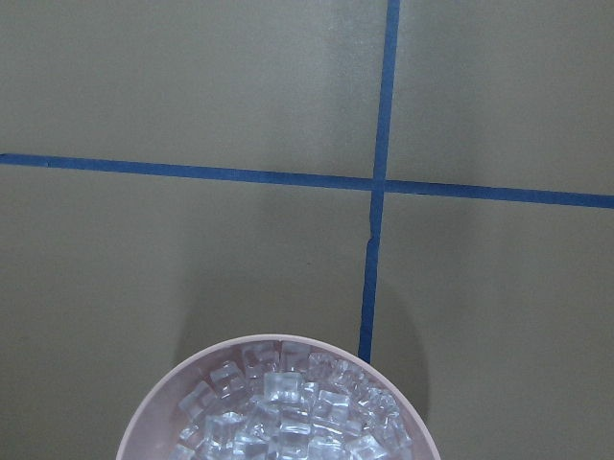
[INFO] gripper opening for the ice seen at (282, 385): 2.5 cm.
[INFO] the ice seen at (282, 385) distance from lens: 28.9 cm.
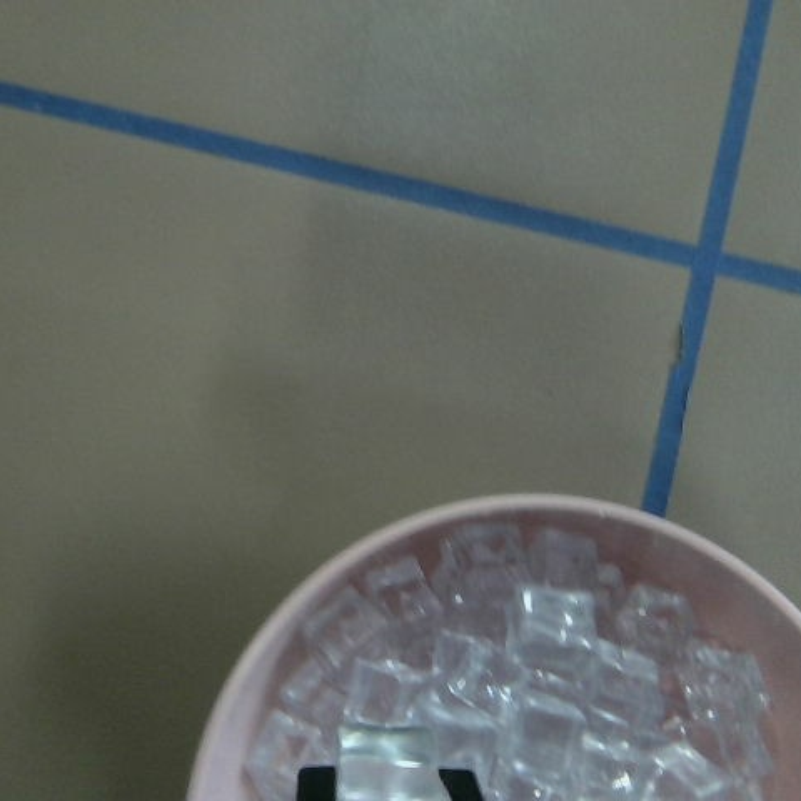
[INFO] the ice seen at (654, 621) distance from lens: 26.3 cm.
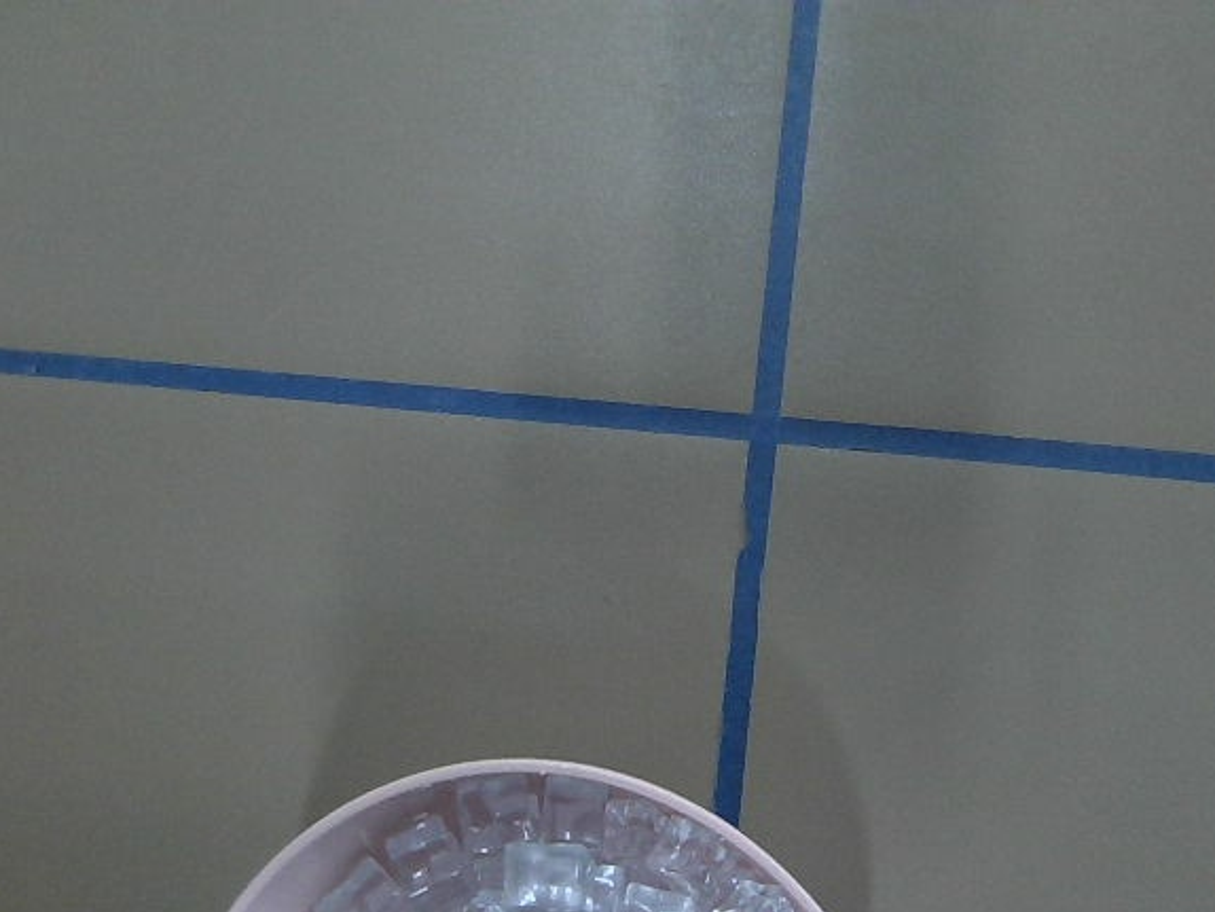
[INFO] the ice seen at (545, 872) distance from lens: 28.7 cm.
